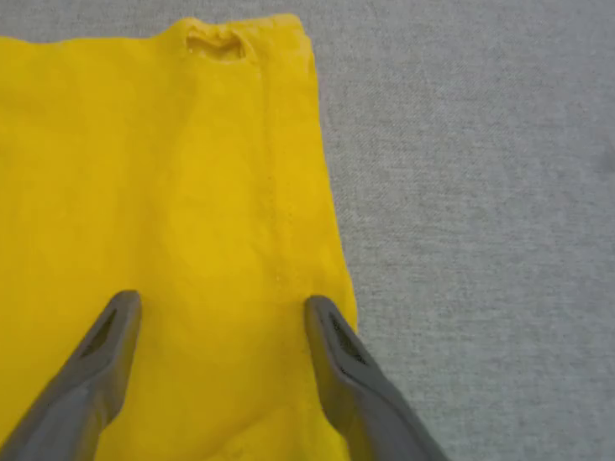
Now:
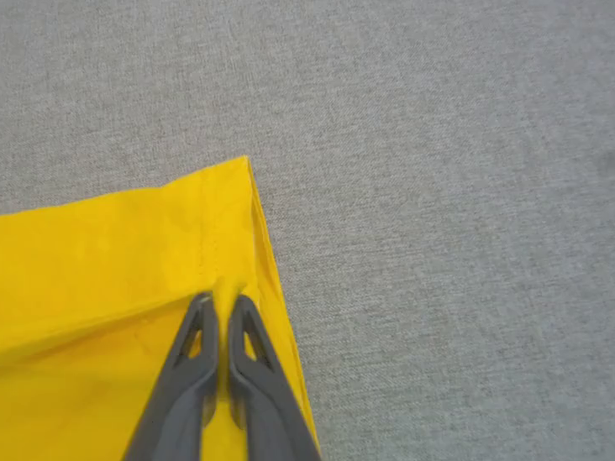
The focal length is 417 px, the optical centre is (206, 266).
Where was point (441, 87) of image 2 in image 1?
[605, 275]
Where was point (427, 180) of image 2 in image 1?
[586, 420]
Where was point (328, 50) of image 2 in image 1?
[463, 181]
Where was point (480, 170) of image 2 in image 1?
out of view
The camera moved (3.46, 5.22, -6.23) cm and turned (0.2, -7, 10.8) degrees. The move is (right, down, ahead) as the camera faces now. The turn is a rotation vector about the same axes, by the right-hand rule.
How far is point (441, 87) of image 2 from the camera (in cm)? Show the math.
Match in image 1: (605, 275)
Lens distortion: too large to triangulate
Estimated depth ≈ 16.7 cm
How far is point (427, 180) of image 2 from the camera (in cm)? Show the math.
Match in image 1: (586, 420)
Lens distortion: too large to triangulate
Estimated depth ≈ 15.4 cm
